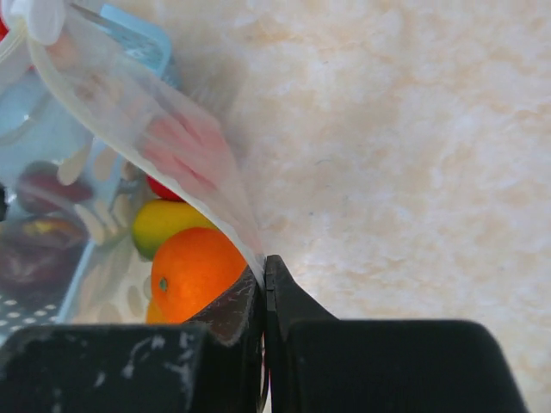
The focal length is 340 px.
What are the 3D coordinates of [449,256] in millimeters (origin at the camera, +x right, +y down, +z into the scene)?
(202, 55, 387)

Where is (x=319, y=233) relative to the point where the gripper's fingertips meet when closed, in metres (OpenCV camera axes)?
(0.053, 0.007, 0.226)

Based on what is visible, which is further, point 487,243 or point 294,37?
point 487,243

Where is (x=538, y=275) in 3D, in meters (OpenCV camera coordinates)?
(0.313, 0.079, 0.396)

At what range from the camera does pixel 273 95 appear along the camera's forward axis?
1.193 ft

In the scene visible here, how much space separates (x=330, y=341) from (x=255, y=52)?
0.375 meters

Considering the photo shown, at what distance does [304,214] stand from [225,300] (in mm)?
288

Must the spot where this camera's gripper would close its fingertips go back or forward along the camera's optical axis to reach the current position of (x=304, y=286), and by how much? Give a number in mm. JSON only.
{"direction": "forward", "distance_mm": 229}

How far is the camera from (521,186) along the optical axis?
0.389m

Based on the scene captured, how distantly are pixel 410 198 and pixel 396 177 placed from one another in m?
0.028

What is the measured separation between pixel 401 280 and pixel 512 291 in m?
0.138

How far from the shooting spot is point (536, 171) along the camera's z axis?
389 millimetres

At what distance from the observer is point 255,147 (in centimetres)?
36.5

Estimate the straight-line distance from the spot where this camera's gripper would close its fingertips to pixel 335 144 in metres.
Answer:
0.250

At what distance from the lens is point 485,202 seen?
387 mm

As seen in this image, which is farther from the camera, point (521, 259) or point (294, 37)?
point (521, 259)

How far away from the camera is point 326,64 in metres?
0.366

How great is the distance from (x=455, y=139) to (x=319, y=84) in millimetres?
166

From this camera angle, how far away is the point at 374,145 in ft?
1.228

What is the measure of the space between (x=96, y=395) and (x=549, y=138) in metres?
0.500

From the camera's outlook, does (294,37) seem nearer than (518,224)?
Yes

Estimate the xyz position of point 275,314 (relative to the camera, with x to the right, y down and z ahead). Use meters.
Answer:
(0.000, 0.025, 0.080)

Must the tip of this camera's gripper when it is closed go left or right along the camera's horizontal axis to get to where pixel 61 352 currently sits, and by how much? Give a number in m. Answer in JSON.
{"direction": "left", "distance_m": 0.017}

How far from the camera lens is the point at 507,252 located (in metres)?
0.392

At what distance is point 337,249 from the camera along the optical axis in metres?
0.378
